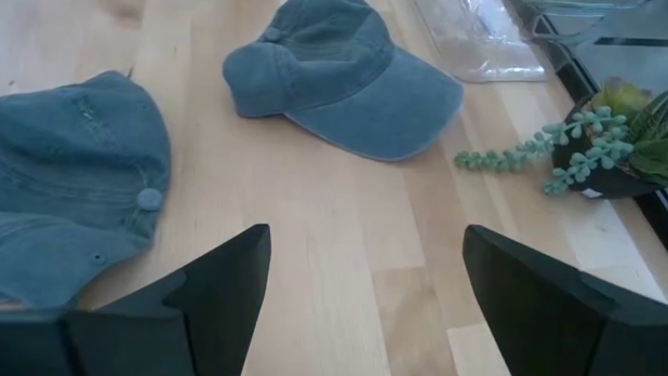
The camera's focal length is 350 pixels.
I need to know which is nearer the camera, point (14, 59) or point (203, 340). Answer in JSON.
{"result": "point (203, 340)"}

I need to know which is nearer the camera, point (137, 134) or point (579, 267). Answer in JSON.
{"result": "point (137, 134)"}

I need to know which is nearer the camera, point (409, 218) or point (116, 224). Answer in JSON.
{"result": "point (116, 224)"}

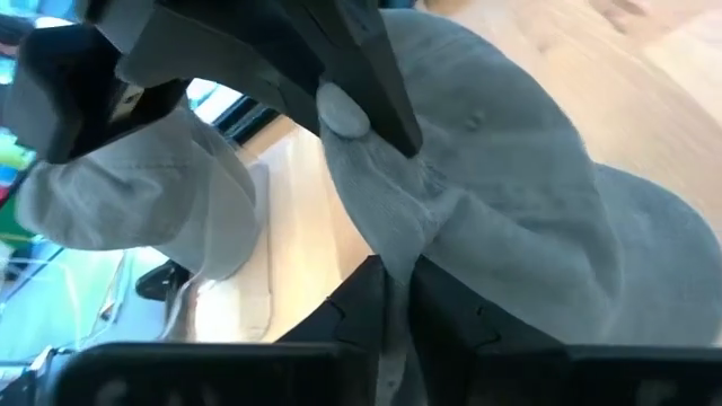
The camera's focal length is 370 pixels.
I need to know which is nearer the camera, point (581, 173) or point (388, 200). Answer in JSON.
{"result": "point (388, 200)"}

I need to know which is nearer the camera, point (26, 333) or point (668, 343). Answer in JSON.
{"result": "point (668, 343)"}

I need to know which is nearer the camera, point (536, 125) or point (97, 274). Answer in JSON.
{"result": "point (536, 125)"}

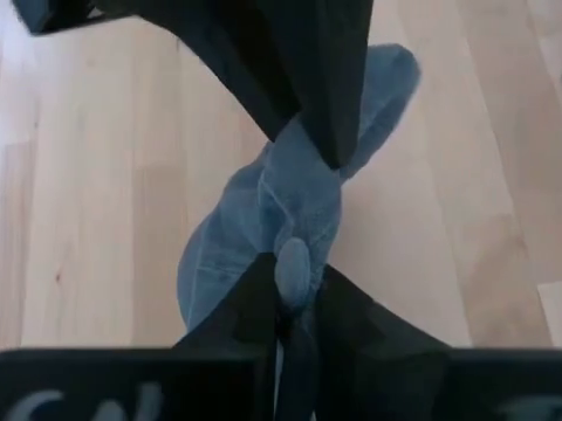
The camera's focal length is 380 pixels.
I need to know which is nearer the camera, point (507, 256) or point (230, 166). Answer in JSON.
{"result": "point (507, 256)"}

